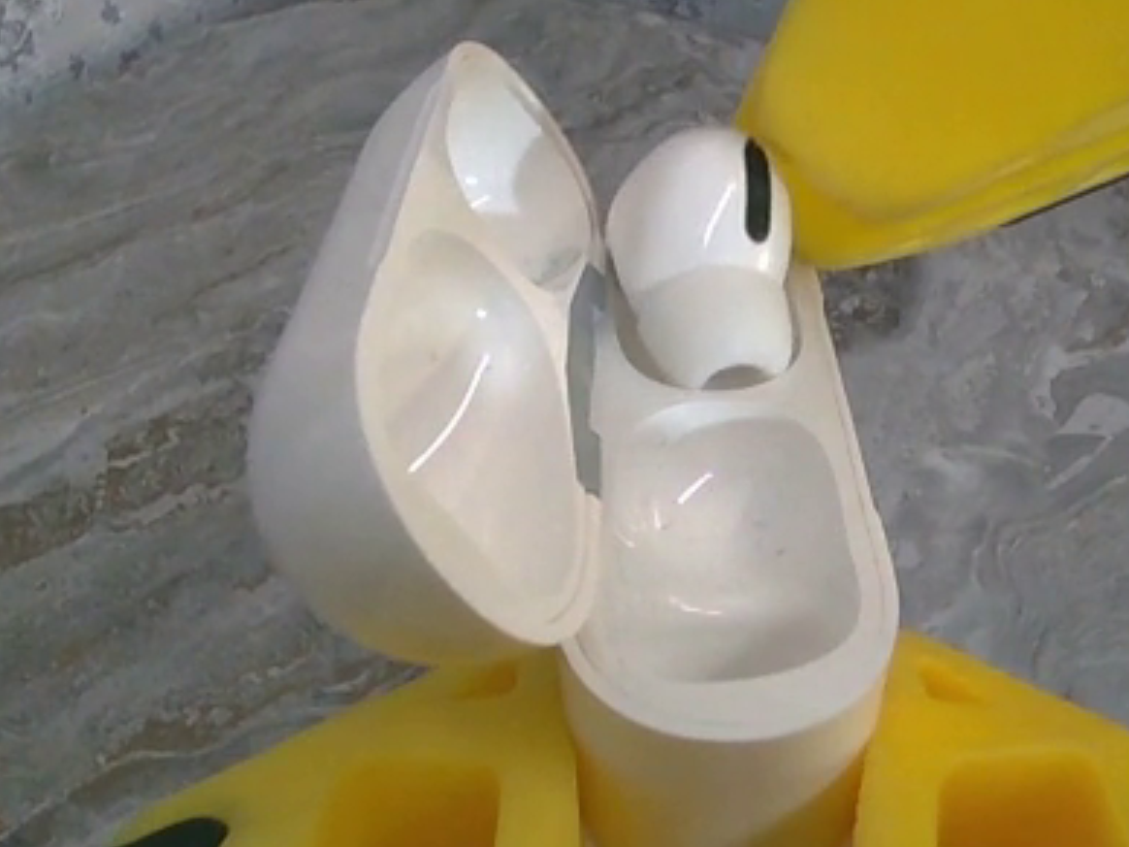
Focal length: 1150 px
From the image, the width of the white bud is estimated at 0.014 meters.
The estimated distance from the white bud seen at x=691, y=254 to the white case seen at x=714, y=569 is 0.025 meters.
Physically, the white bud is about 0.021 meters in length.
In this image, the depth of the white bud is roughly 0.090 meters.
